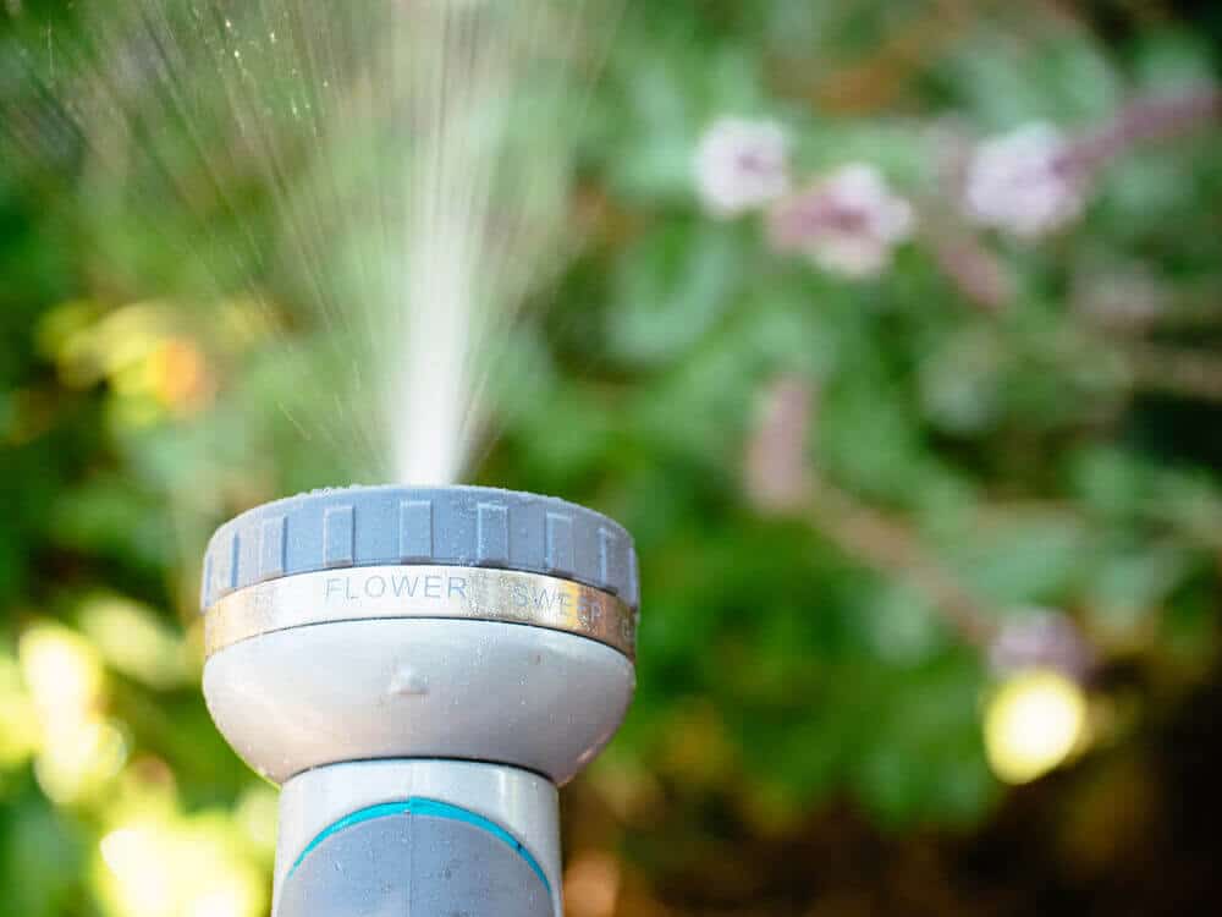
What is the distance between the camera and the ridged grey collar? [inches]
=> 11.8
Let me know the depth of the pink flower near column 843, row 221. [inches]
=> 23.5
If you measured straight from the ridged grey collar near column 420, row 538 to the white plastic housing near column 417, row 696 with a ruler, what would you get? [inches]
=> 0.8
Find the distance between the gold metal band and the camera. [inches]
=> 11.8
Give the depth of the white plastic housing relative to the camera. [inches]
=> 11.8
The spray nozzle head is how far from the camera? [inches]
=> 11.7
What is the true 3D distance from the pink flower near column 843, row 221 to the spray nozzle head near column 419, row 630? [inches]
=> 12.7
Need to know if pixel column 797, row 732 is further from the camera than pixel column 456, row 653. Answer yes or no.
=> yes
